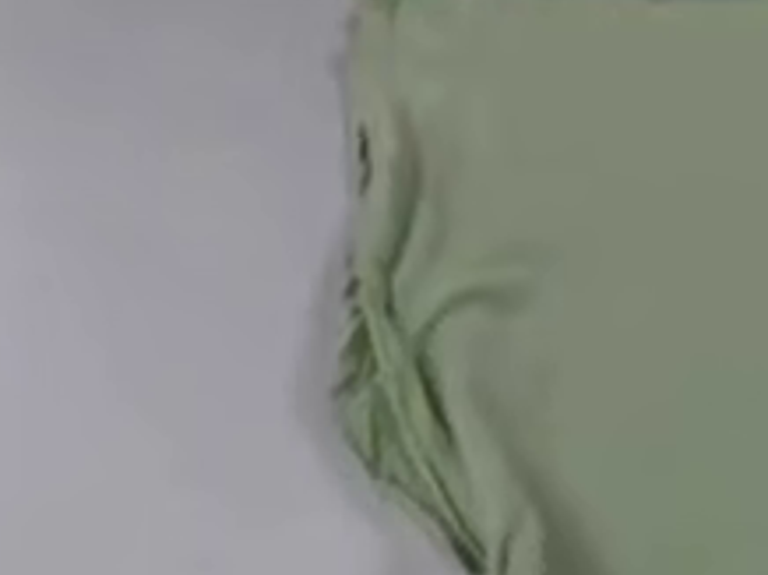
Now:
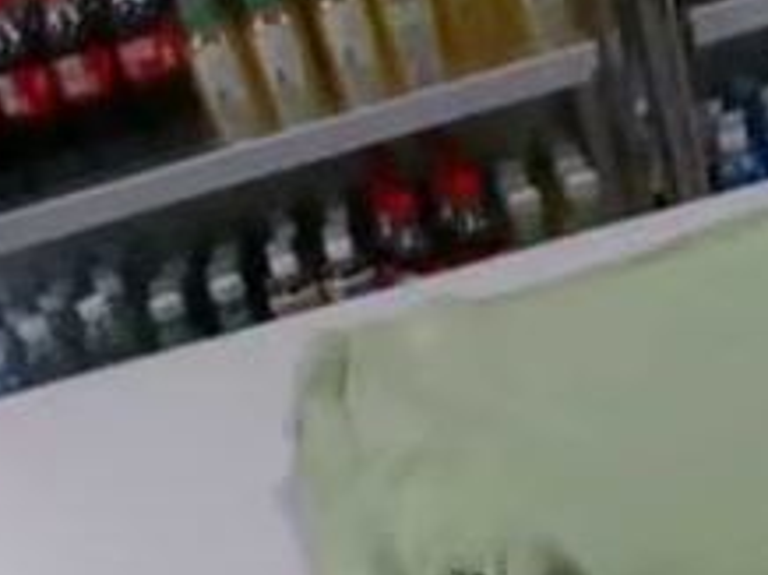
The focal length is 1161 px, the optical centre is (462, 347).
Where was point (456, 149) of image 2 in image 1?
out of view
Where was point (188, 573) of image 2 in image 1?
[246, 110]
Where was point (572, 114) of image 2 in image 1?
out of view
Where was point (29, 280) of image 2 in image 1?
out of view
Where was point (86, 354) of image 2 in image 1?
out of view
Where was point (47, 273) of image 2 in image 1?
out of view
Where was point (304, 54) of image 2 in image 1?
out of view
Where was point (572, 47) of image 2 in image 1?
out of view
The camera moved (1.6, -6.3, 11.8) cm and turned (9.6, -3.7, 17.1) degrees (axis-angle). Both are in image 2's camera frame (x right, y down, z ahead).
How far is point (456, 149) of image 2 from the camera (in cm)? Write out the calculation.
Match in image 1: out of view, so can't triangulate
Depth ≈ 147.3 cm
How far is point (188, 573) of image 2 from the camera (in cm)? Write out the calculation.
Match in image 1: (246, 110)
Lens distortion: small
With the camera's turn undone = (246, 110) rotated by (-9.6, 3.7, -17.1) degrees = (295, 367)
Parallax in y = 367 − 573 = -206 px
Pixels from centre = 367 − 347 = 20 px
Depth = (focal length × move down − pixels from centre × move ahead) / parallax = (1161 × (-6.3) − 20 × 11.8) / (-206) = (-7314.3 − 236) / (-206) = -7550.3 / (-206) = 36.7 cm
